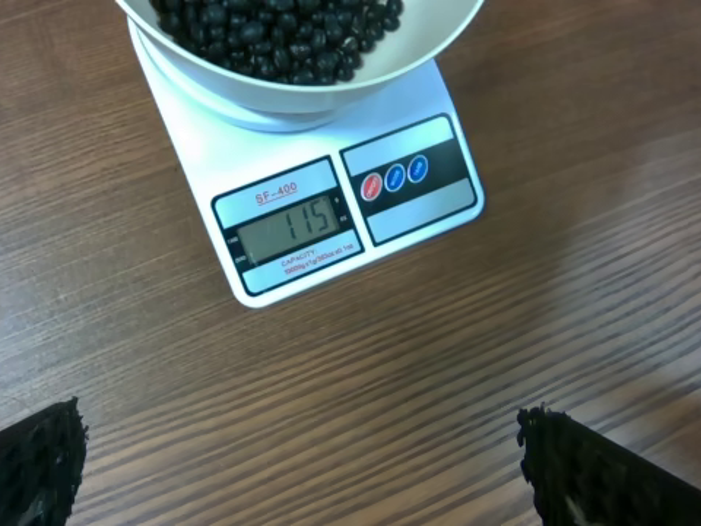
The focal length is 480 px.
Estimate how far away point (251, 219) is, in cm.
24.5
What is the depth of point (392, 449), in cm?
27.0
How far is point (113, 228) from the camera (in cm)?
25.4
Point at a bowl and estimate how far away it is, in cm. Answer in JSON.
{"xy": [231, 86], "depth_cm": 17.6}
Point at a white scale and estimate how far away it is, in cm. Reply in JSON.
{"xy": [324, 196], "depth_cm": 25.3}
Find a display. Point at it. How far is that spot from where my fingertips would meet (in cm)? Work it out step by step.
Where the fingertips would meet: pixel (311, 431), depth ≈ 9.5 cm
Display: pixel (303, 224), depth ≈ 25.1 cm
Forward = object depth − fingertip depth = 25.1 − 9.5 = 15.6 cm
Right of the fingertips ≈ -0.6 cm
Down from the fingertips ≈ -5.5 cm
Total distance = √(forward² + right² + down²) = √(15.6² + (-0.6)² + (-5.5)²) = 16.6 cm
